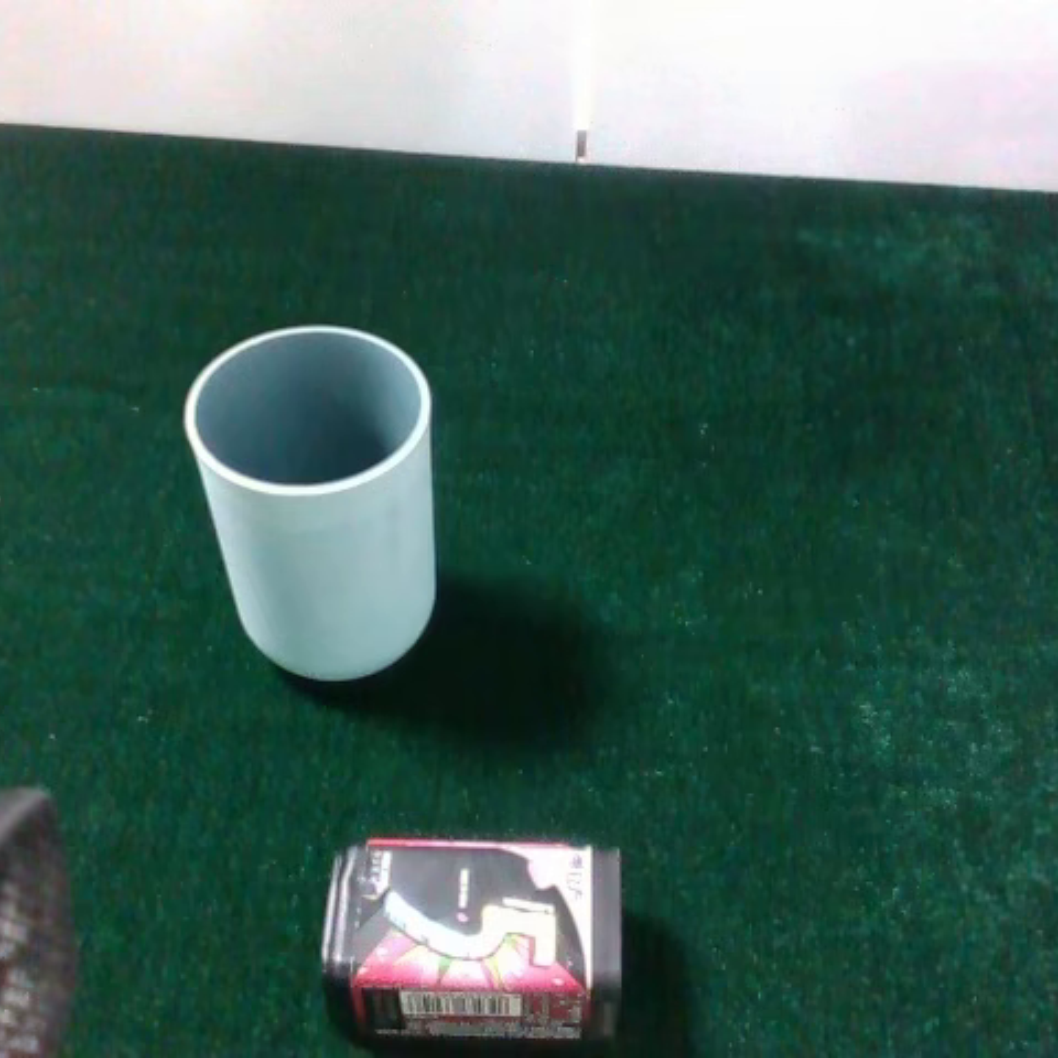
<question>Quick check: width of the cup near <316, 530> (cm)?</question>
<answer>7 cm</answer>
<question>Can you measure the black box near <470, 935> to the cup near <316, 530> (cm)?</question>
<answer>12 cm</answer>
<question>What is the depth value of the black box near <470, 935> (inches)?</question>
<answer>14 in</answer>
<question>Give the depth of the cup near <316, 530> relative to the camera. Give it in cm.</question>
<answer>38 cm</answer>
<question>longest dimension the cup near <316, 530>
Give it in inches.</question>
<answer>4 in</answer>
